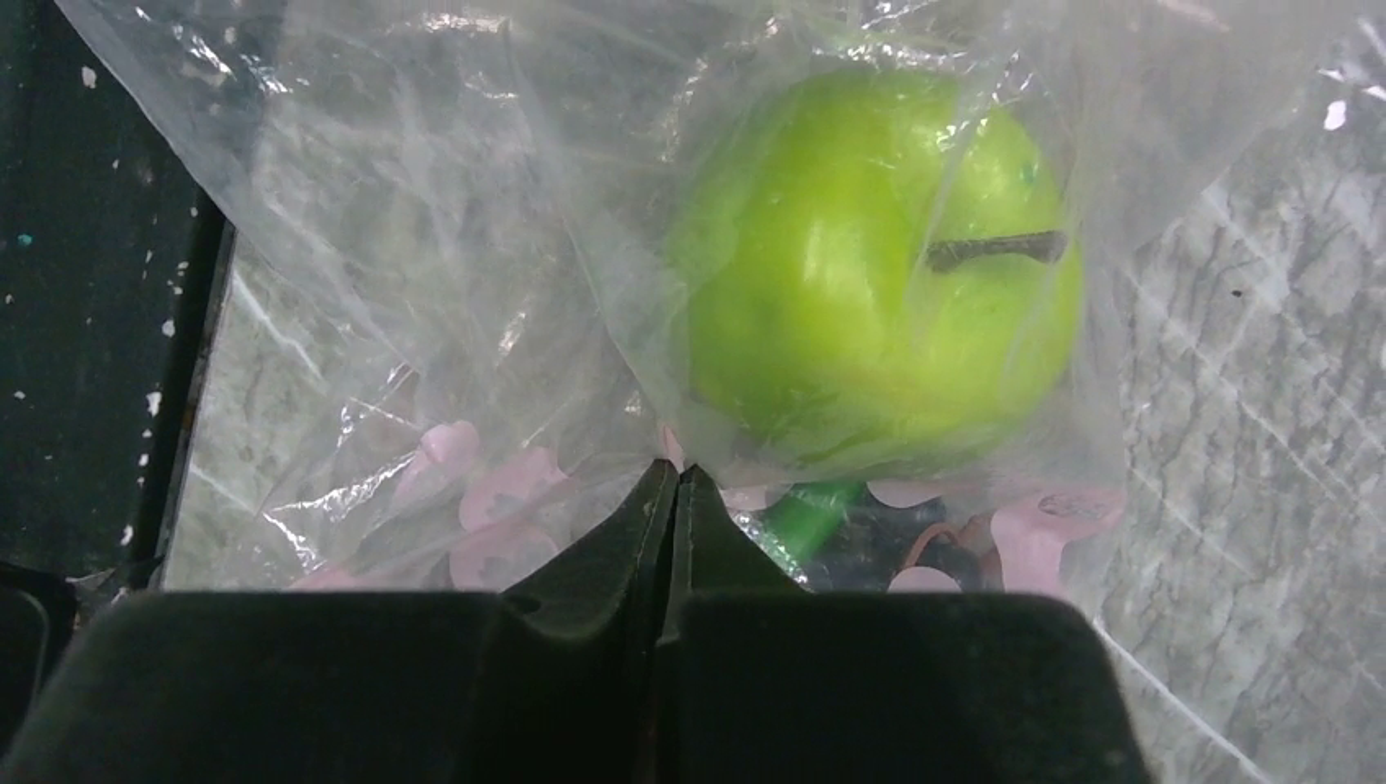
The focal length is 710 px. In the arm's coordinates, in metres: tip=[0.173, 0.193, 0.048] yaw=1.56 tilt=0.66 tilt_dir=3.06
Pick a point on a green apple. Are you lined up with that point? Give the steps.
Green apple: at (878, 355)
Spot straight below the gripper: (676, 432)
Gap right in the image ≈ 0.036 m
Gap up in the image ≈ 0.028 m
Image right, in the arm's axes = (cos(yaw), sin(yaw)) = (cos(1.56), sin(1.56)) = (0.011, 1.000)
Image up, in the arm's axes = (-sin(yaw), cos(yaw)) = (-1.000, 0.011)
Move = gap right × image right + gap up × image up = 0.036 × (0.011, 1.000) + 0.028 × (-1.000, 0.011) = (-0.028, 0.036) m
New position = tip + move = (0.173, 0.193) + (-0.028, 0.036) = (0.145, 0.229) m
Length of the move = √((-0.028)² + 0.036²) = 0.046 m
Lined up (within 0.02 m)? 0.046 ≥ 0.02, so no
